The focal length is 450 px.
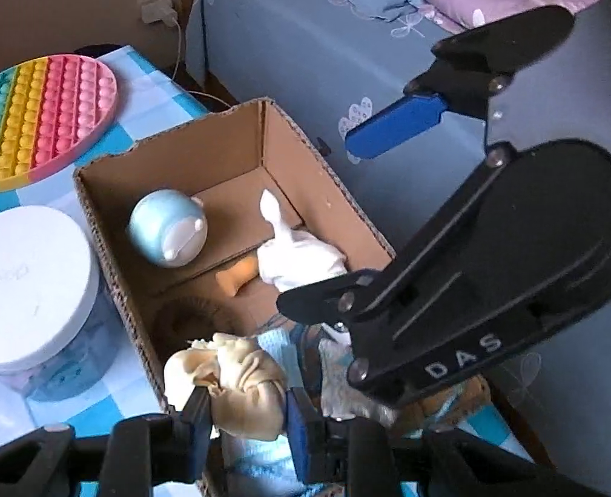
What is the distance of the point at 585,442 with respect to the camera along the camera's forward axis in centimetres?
58.6

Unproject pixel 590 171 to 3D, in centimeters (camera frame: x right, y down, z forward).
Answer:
(7.0, -2.0, 9.3)

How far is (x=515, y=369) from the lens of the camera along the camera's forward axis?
0.666 metres

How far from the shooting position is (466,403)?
0.648ft

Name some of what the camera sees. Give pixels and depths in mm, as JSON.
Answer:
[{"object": "beige scrunchie", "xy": [240, 379], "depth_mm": 146}, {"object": "bed", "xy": [376, 82], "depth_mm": 681}]

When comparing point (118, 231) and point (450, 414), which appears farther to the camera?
point (118, 231)

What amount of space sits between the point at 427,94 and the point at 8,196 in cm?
33.4

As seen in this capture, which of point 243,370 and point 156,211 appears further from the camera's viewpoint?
point 156,211

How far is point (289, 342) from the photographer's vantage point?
237mm

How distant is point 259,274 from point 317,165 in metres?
0.082

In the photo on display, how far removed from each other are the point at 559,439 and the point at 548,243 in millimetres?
734

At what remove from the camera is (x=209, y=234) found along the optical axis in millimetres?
307

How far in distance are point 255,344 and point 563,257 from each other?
0.108 m

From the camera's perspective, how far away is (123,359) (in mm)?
257

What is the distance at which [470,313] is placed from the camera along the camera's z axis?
10.0cm

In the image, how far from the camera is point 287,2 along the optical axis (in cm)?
79.1

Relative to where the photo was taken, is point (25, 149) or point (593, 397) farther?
point (593, 397)

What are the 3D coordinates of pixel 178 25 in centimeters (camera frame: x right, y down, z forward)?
(-33.2, -62.8, 110.9)
